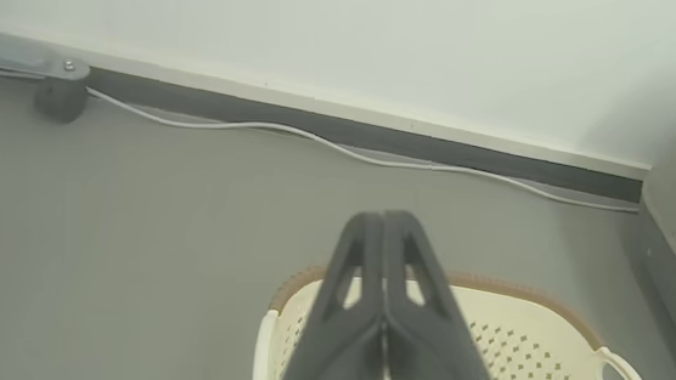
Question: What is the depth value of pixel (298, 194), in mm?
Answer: 791 millimeters

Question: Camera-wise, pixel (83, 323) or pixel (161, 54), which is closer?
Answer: pixel (83, 323)

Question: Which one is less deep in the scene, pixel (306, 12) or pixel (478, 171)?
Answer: pixel (306, 12)

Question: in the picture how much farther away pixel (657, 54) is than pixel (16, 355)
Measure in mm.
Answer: 219 millimeters

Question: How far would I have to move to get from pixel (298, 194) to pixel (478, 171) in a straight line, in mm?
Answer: 298 millimeters

